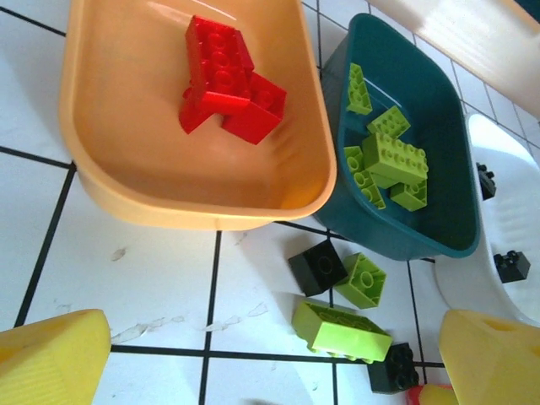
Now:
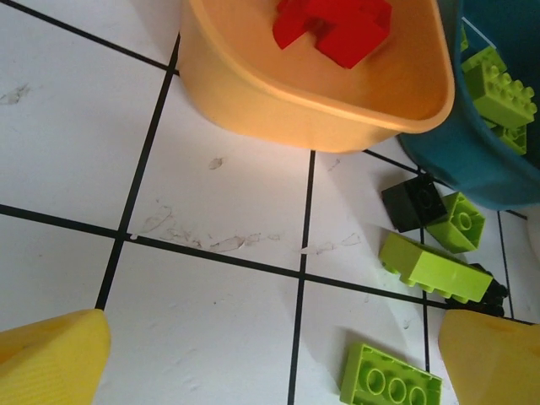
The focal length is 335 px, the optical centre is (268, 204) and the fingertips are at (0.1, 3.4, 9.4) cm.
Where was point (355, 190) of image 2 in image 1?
[263, 260]
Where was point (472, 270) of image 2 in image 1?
[373, 333]
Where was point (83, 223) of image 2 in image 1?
out of view
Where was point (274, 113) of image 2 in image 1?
[163, 216]
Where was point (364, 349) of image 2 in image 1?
out of view
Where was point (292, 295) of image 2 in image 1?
[196, 375]
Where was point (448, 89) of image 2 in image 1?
[330, 172]
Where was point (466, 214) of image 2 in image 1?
[367, 272]
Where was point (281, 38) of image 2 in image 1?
[186, 124]
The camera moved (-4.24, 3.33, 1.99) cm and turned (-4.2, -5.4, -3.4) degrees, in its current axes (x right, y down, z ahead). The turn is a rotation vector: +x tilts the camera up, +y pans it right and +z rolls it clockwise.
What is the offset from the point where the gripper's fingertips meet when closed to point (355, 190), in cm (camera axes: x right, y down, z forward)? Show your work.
Match in image 1: (263, 260)
Lens distortion: small
Corrected for the turn = (263, 260) rotated by (4.2, 5.4, 3.4) degrees = (292, 236)
Parallax in x = 292 − 355 = -63 px
Pixels from centre = 292 − 268 = 24 px
Depth = (focal length × move right − pixels from centre × move ahead) / parallax = (335 × (-4.24) − 24 × 1.99) / (-63) = (-1420.4 − 47.76) / (-63) = -1468.16 / (-63) = 23.3 cm
Right of the camera = (x − centre x) × depth / focal length = (355 − 268) × 23.3 / 335 = 6.1 cm
Down from the camera = (y − centre y) × depth / focal length = (190 − 204) × 23.3 / 335 = -1.0 cm
Offset = (right, down, depth) − fingertips = (6.1, -1.0, 23.3) − (0.1, 3.4, 9.4) = (6.0, -4.4, 13.9) cm
Would closing now pinch that exact spot? no
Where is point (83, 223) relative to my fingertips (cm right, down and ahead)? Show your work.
Match in image 1: out of view, so can't triangulate
Estimated depth ≈ 15.0 cm
Right of the camera = (x − centre x) × depth / focal length = (83 − 268) × 15.0 / 335 = -8.3 cm
Down from the camera = (y − centre y) × depth / focal length = (223 − 204) × 15.0 / 335 = 0.9 cm
Offset = (right, down, depth) − fingertips = (-8.3, 0.9, 15.0) − (0.1, 3.4, 9.4) = (-8.4, -2.5, 5.6) cm
Would closing now pinch that exact spot? no
